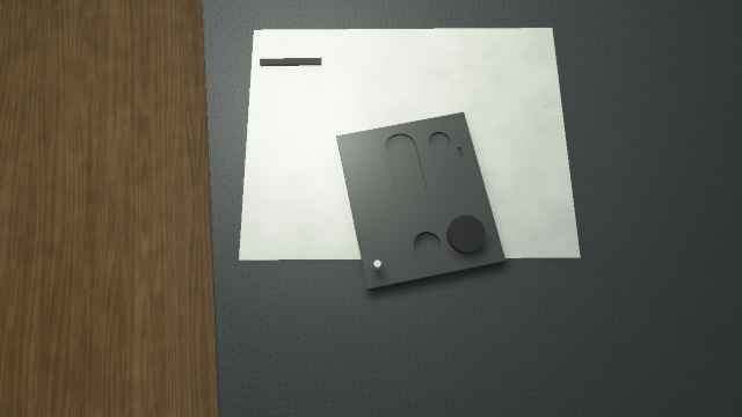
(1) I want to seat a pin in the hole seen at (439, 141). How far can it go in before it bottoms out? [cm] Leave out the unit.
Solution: 0.5
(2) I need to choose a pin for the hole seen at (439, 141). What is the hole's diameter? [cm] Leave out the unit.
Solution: 2.8
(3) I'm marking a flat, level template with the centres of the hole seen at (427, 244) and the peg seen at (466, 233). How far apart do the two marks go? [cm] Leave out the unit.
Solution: 5.0
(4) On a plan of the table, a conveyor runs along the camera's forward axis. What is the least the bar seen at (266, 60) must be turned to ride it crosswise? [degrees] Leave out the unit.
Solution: 1
